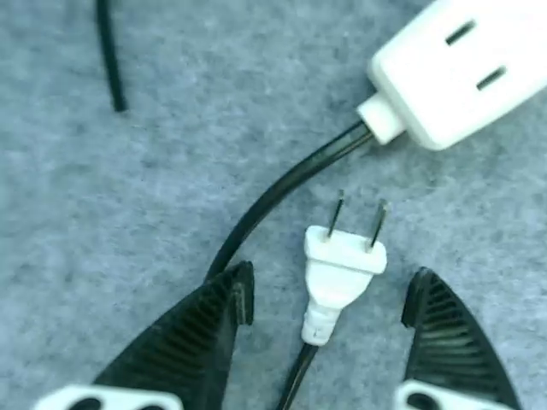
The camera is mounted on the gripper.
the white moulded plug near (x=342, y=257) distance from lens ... 12cm
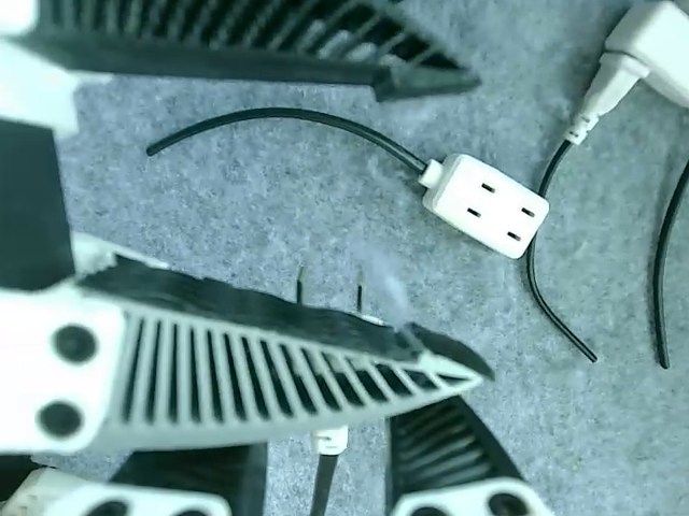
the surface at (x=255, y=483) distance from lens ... 9cm
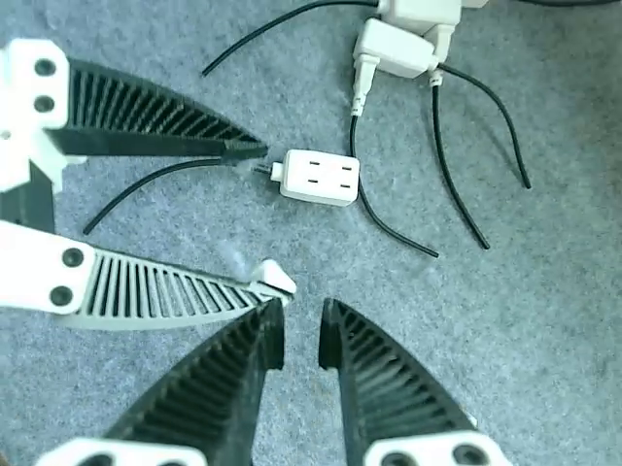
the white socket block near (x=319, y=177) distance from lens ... 28cm
